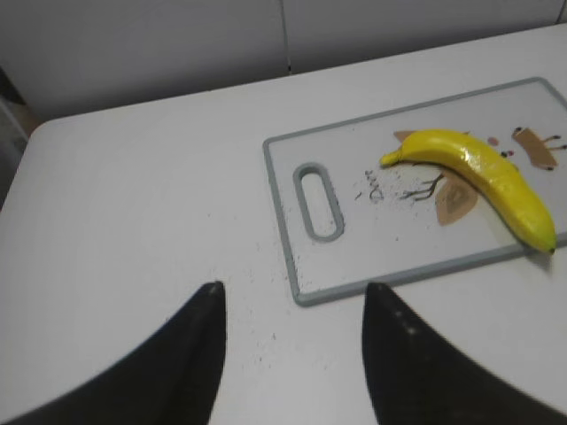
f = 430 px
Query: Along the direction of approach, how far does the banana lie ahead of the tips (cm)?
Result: Roughly 35 cm
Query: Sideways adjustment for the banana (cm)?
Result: Right 17 cm
